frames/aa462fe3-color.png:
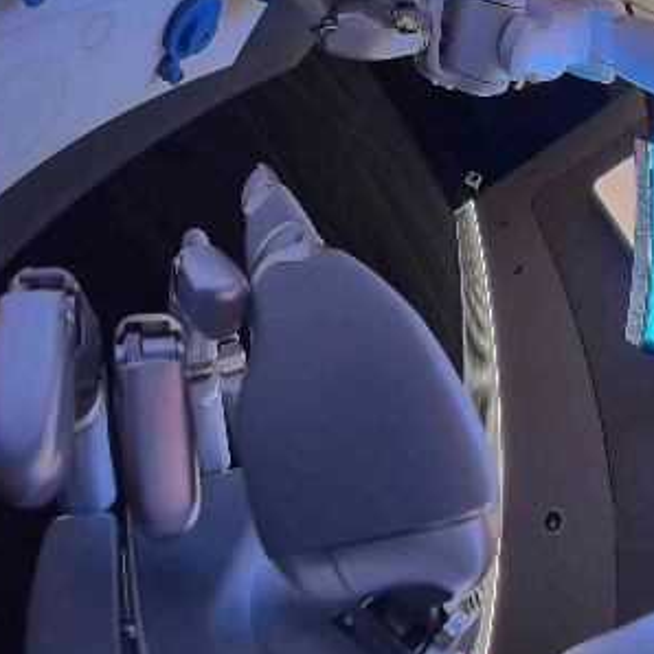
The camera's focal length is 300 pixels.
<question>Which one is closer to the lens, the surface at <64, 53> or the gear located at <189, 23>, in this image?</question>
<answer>the surface at <64, 53></answer>
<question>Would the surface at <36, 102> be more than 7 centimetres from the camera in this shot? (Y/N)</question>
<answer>Y</answer>
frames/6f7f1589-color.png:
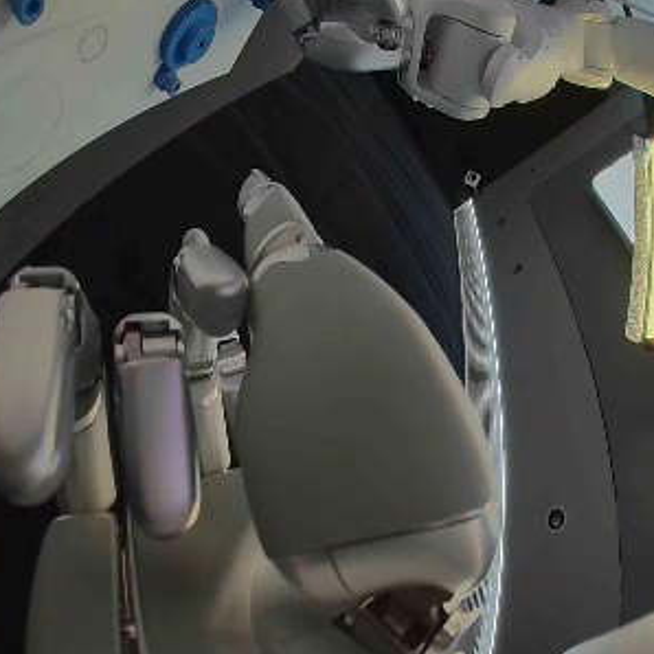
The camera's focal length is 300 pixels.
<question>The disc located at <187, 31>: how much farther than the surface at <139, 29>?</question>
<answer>3.6 centimetres</answer>
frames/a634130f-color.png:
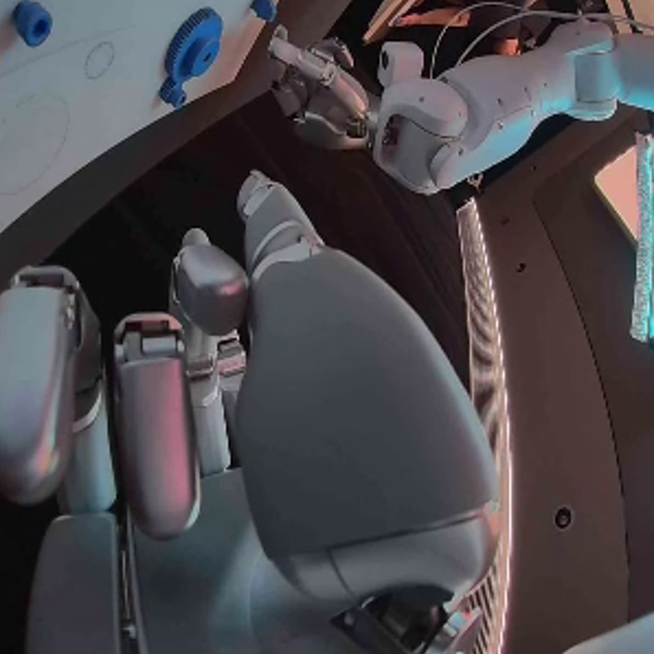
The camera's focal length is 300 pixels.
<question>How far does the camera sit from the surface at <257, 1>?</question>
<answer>22.1 centimetres</answer>
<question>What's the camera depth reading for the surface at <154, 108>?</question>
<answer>21.8 centimetres</answer>
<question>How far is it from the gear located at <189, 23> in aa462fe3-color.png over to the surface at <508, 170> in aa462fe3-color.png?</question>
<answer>306.6 centimetres</answer>
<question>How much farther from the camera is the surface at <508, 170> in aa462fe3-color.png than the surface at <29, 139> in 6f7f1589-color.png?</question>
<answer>230.3 centimetres</answer>
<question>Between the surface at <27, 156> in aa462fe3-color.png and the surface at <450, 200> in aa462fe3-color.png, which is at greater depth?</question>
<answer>the surface at <450, 200> in aa462fe3-color.png</answer>
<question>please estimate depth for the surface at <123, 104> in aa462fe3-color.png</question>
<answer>19.3 centimetres</answer>
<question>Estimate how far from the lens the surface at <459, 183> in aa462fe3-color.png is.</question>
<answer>255.1 centimetres</answer>
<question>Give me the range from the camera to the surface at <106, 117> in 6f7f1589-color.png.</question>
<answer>17.7 centimetres</answer>
